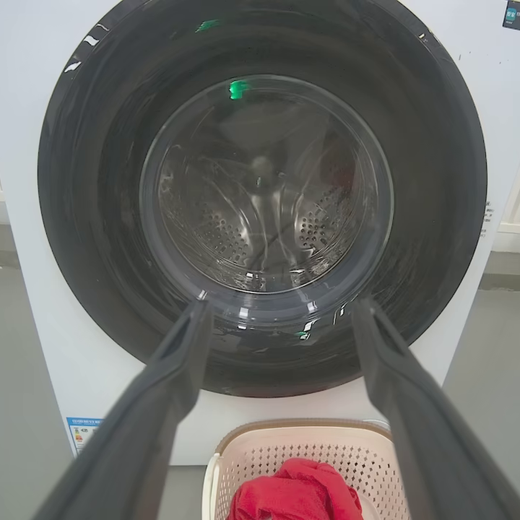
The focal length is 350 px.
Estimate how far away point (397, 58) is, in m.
0.333
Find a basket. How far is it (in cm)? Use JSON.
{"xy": [350, 445], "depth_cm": 58.8}
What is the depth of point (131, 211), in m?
0.417
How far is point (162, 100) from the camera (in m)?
0.360
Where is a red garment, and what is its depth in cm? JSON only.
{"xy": [305, 493], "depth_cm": 47.4}
